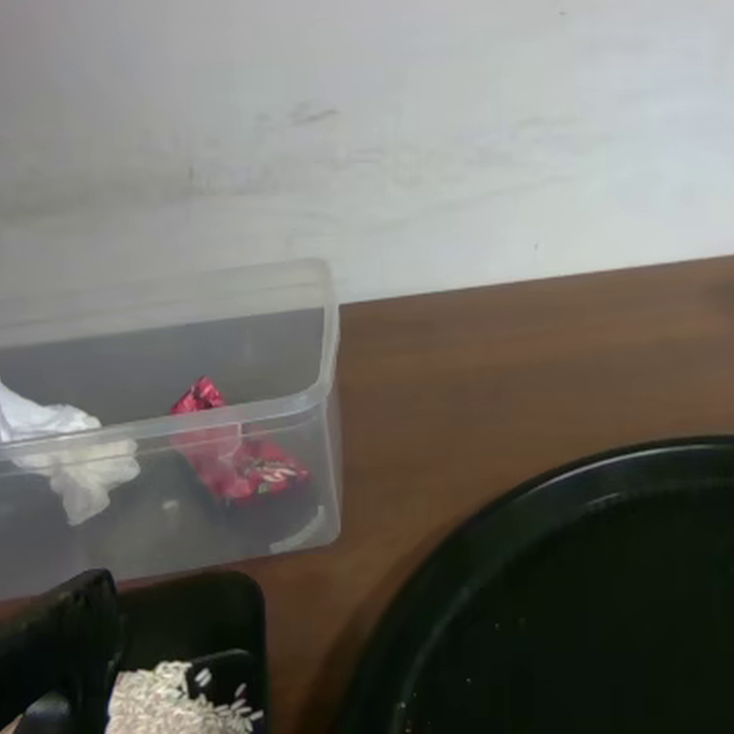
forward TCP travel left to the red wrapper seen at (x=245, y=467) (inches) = 7.1
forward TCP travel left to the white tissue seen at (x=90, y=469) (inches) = 6.6
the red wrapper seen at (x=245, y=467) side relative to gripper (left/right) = left
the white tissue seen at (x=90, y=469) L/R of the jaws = left
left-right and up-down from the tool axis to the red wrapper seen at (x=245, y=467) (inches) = left by 3.6 and down by 4.0
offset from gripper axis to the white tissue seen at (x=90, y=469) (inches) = left by 6.1 and down by 3.7
